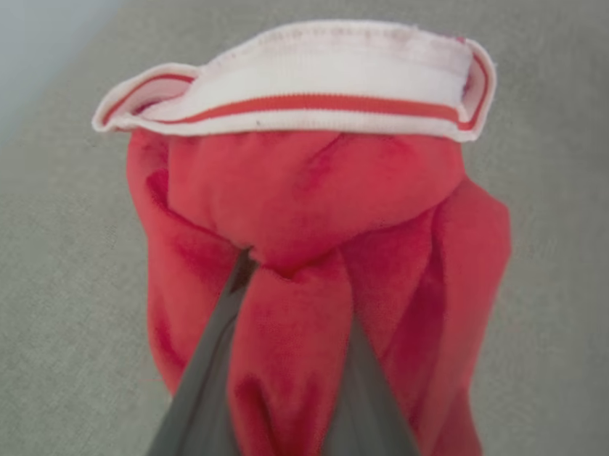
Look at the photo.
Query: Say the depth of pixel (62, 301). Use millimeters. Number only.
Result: 242
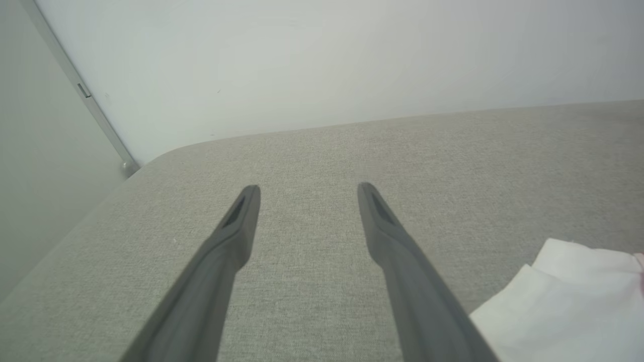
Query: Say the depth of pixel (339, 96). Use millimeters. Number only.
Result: 585
